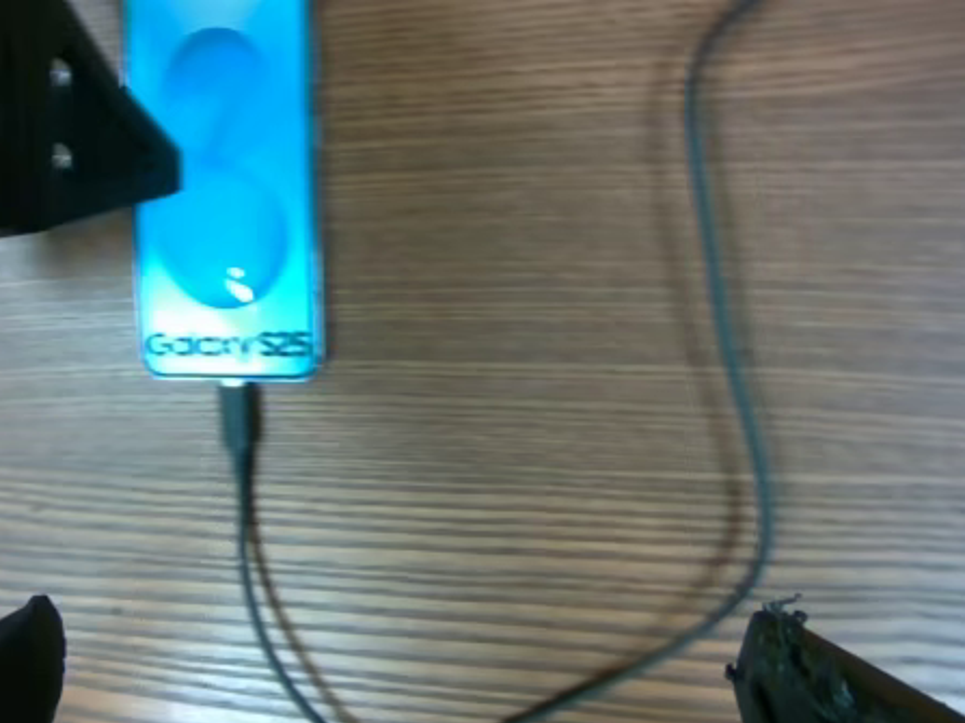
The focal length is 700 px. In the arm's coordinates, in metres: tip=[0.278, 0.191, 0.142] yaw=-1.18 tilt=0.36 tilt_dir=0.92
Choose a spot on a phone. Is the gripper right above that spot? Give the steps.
Phone: at (229, 197)
Going straight down, the gripper lands at: (487, 435)
Error right in the image ≈ -0.092 m
Error up in the image ≈ 0.082 m
Image right, in the arm's axes = (cos(yaw), sin(yaw)) = (cos(-1.18), sin(-1.18)) = (0.381, -0.925)
Image up, in the arm's axes = (-sin(yaw), cos(yaw)) = (0.925, 0.381)
Move = error right × image right + error up × image up = -0.092 × (0.381, -0.925) + 0.082 × (0.925, 0.381) = (0.041, 0.116) m
Goal = tip + move = (0.278, 0.191) + (0.041, 0.116) = (0.319, 0.307) m
Distance to move = √(0.041² + 0.116²) = 0.123 m
Lined up (within 0.02 m)? 0.123 ≥ 0.02, so no
